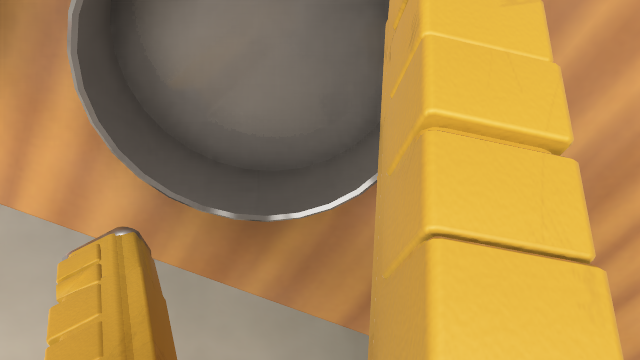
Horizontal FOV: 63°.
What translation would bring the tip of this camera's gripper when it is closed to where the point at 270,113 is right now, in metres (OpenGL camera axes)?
(-0.024, 0.025, -0.033)

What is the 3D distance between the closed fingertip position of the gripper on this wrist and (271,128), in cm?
4.7

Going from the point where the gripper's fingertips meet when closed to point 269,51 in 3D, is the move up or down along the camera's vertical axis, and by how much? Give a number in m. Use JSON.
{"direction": "up", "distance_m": 0.042}

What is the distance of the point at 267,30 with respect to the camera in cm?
15.7

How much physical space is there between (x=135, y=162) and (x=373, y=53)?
7.9 centimetres

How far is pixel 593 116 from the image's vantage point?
17.6 cm

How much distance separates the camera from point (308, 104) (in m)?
0.171

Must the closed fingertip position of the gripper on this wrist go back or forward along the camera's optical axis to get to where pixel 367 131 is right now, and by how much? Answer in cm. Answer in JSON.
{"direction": "forward", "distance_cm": 3.6}

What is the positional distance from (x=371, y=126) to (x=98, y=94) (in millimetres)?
85

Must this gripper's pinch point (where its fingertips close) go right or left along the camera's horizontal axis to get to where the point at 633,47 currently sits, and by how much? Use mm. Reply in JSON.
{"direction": "right", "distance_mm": 89}

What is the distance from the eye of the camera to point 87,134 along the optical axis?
18.3 centimetres

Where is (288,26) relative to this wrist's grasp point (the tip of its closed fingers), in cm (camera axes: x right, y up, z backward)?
(-1.7, 4.8, -1.5)

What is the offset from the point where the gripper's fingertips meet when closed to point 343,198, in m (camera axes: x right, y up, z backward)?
(0.000, -0.003, -0.021)

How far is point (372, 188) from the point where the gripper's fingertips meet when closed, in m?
0.055

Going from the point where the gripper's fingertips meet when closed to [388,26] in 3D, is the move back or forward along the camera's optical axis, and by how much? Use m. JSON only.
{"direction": "back", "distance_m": 0.051}

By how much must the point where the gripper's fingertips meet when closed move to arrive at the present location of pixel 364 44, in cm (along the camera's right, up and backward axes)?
(0.6, 4.4, -1.8)

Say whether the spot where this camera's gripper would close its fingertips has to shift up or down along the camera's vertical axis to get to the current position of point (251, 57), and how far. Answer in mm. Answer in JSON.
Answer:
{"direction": "up", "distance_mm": 40}

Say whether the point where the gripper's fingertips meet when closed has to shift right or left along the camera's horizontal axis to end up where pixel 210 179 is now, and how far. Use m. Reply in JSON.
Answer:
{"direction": "left", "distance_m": 0.044}

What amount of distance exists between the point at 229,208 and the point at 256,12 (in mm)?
61

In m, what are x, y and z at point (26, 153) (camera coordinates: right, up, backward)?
(-0.105, 0.009, -0.188)
